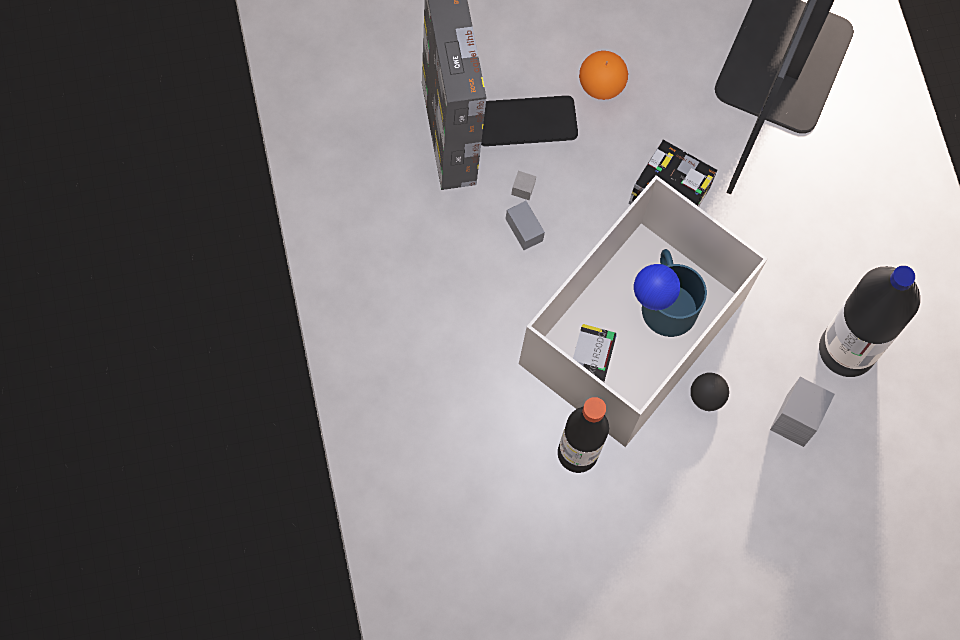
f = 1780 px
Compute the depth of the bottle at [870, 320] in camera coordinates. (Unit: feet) 8.0
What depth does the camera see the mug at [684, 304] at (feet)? 8.8
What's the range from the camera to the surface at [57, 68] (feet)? 11.4
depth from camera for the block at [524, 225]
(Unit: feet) 8.8
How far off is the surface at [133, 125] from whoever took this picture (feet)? 11.3
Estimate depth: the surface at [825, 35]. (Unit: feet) 9.3
